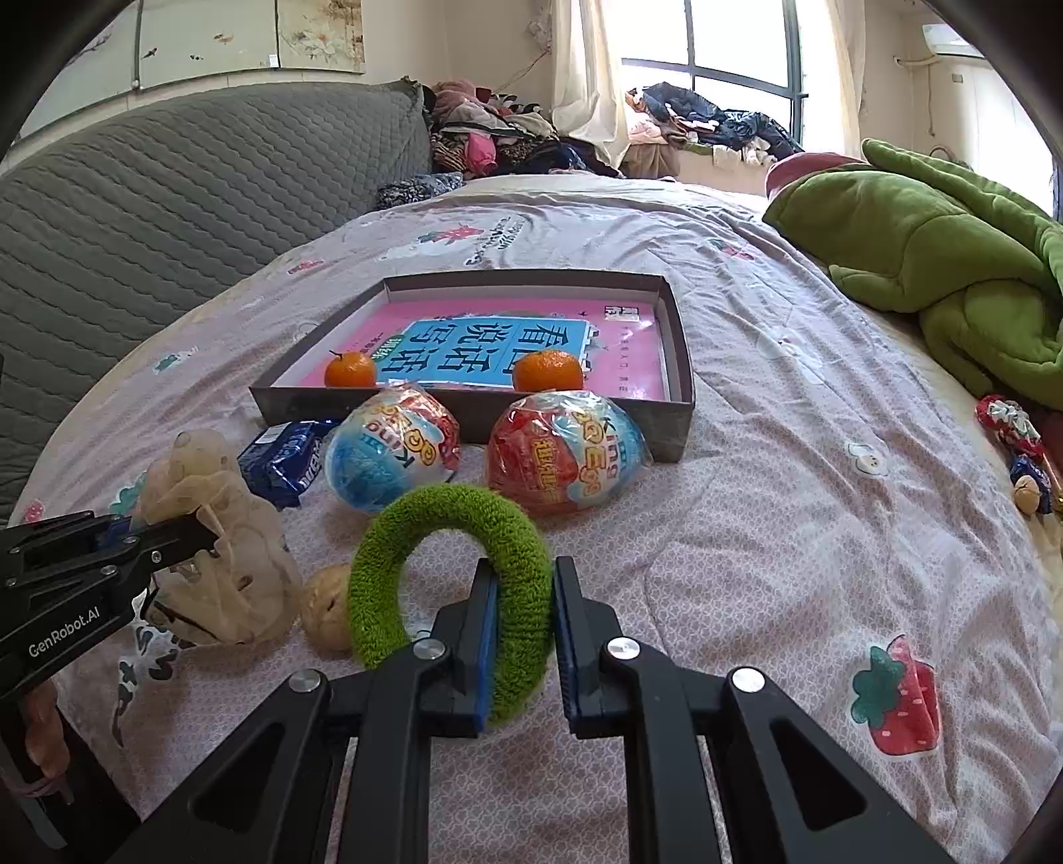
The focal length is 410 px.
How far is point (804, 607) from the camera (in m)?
0.135
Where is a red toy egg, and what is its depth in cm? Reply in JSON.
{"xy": [565, 459], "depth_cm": 16.1}
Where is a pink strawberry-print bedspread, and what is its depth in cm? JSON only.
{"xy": [798, 532], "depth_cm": 16.6}
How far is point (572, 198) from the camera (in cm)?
75.8
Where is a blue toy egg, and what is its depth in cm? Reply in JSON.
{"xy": [392, 452], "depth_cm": 16.1}
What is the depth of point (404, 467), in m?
0.164
